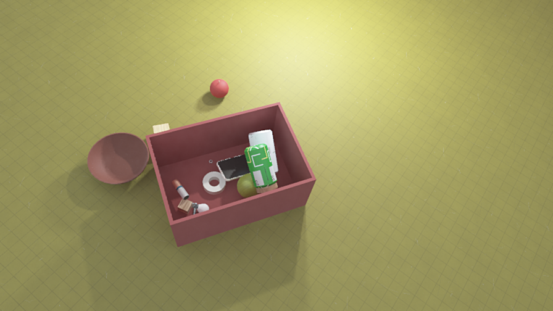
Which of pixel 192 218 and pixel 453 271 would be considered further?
pixel 453 271

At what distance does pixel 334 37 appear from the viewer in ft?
5.16

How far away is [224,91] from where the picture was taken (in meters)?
1.34

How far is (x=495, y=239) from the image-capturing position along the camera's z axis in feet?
4.03

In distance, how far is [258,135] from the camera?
1.13 metres

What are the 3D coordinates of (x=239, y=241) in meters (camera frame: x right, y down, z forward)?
(-0.103, 0.237, 1.143)

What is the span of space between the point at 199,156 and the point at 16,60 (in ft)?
2.31

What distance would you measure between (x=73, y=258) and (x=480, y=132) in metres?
1.32

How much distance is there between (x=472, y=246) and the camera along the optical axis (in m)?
1.21

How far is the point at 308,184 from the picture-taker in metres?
1.08

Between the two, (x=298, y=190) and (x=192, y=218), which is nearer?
(x=192, y=218)

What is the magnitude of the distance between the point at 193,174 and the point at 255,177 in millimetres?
237

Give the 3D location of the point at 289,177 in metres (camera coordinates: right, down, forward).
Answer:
(0.040, 0.066, 1.255)

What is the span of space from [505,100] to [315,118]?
0.72 meters

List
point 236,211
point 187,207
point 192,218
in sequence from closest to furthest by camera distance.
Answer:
1. point 192,218
2. point 236,211
3. point 187,207

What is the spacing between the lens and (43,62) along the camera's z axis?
1375 mm

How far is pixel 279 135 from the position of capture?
1242 mm

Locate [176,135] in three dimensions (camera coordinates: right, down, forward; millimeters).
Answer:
(-271, -54, 1119)

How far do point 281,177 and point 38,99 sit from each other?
802 mm

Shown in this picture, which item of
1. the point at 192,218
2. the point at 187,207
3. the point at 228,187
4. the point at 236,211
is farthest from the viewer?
the point at 228,187

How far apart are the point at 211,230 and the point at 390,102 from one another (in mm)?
769

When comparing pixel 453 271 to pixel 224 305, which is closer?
pixel 224 305

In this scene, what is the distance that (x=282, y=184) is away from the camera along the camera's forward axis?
4.070ft
